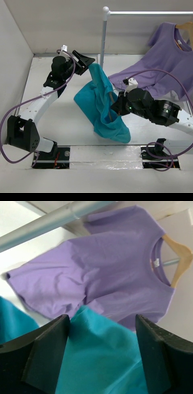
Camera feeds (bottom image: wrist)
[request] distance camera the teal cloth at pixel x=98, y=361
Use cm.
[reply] Estimated at 14.9cm.
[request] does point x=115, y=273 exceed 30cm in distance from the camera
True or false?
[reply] true
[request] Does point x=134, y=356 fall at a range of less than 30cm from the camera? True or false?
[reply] true
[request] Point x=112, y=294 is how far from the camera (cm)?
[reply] 66.0cm, roughly.
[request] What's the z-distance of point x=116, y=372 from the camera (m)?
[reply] The depth is 0.144m.
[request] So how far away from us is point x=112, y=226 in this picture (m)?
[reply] Roughly 0.630m from the viewpoint.
